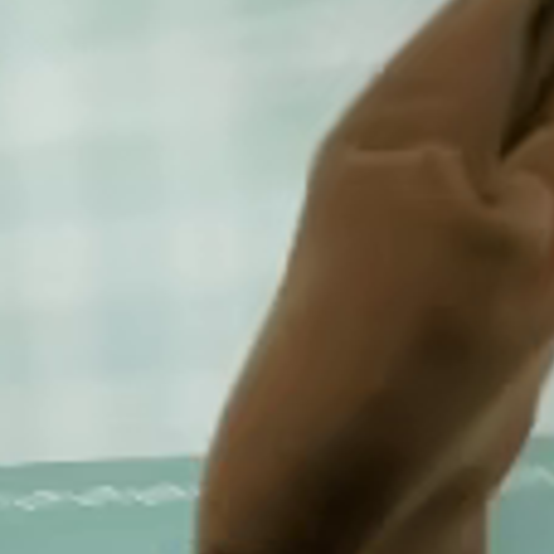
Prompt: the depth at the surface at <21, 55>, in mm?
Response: 548 millimetres

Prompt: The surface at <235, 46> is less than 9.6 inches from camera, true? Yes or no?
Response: no

